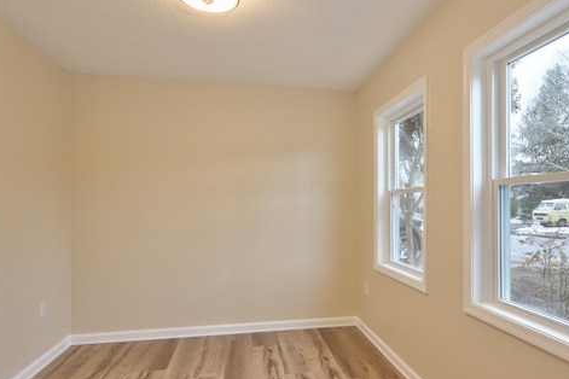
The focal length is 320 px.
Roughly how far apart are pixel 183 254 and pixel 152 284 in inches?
15.6

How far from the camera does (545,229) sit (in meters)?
1.35

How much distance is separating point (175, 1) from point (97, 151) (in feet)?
5.86

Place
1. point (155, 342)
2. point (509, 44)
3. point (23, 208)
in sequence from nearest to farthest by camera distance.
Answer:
point (509, 44) → point (23, 208) → point (155, 342)

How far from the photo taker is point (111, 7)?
2.14 meters

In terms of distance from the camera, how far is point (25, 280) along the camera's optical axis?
8.34 ft

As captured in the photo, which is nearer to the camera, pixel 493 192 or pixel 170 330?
pixel 493 192

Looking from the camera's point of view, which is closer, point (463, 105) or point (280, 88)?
point (463, 105)

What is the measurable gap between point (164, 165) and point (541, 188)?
303 cm

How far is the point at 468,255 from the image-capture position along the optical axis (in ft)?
5.43

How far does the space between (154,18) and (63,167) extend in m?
1.68

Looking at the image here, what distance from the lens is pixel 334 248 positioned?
3400 mm

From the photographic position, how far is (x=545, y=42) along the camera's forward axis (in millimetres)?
1369

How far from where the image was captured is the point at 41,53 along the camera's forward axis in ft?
9.18

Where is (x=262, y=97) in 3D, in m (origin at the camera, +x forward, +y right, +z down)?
(3.37, -0.21, -0.97)

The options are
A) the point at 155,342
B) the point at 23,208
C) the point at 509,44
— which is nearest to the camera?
the point at 509,44

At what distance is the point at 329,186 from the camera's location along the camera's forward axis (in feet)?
11.2

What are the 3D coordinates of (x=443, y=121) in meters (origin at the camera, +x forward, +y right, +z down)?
(1.91, 1.01, -0.43)

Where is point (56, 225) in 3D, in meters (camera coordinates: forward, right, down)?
(2.94, -1.96, 0.31)

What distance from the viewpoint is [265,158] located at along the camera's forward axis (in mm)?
3347

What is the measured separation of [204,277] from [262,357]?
100 cm

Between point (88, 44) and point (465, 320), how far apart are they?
3280mm
